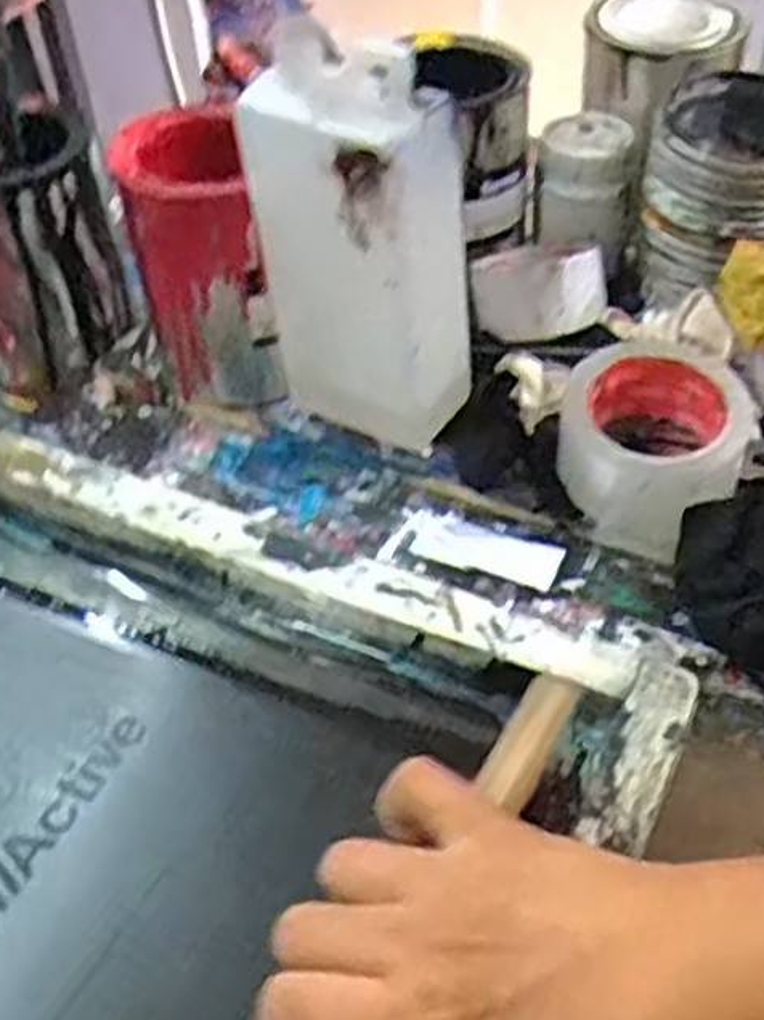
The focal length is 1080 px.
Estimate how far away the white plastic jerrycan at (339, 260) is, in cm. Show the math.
Opposite edges: (358, 41), (377, 442)
Physical size: about 21.7 cm
Size in the image = sqrt((377 - 358)^2 + (442 - 41)^2) = 401 px
Distance = focal length * physical size / size in the image = 1080 * 21.7 / 401 = 58.4 cm
